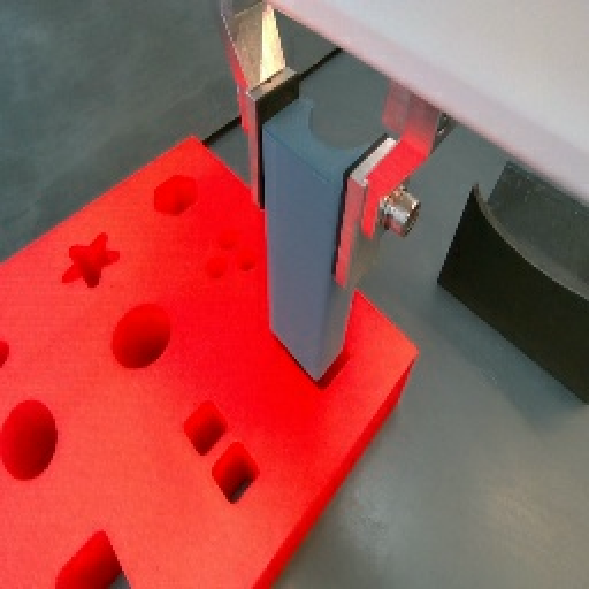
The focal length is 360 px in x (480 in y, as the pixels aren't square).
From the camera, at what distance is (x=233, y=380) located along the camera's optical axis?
203 mm

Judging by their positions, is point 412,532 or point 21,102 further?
point 21,102

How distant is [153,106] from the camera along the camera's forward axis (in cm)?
35.0

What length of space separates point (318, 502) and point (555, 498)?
0.151 metres

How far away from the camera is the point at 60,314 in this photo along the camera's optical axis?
22.5cm

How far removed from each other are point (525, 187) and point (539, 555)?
218 millimetres

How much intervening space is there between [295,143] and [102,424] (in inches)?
6.01

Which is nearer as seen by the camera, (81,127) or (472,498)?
(472,498)

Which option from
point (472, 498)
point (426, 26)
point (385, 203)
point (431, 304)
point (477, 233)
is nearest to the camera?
point (426, 26)

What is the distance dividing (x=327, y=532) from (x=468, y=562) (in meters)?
0.080

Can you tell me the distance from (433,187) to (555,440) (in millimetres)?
195

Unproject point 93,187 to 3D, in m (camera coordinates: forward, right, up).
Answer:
(0.326, -0.177, 0.075)

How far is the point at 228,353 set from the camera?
21.1cm

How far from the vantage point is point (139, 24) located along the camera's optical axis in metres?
0.339

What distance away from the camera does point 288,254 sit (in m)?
0.151

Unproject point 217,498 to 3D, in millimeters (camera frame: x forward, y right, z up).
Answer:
(174, -34, -73)

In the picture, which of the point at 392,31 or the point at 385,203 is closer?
the point at 392,31

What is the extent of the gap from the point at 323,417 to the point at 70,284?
17.7cm

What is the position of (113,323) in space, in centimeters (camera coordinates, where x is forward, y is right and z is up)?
(22.1, -10.7, -1.2)

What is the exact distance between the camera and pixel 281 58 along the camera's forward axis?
0.424 feet

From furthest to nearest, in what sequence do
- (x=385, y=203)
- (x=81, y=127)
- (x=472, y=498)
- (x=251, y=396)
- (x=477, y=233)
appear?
1. (x=81, y=127)
2. (x=477, y=233)
3. (x=472, y=498)
4. (x=251, y=396)
5. (x=385, y=203)

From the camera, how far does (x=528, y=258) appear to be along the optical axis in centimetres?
23.3

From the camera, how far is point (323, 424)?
191 millimetres
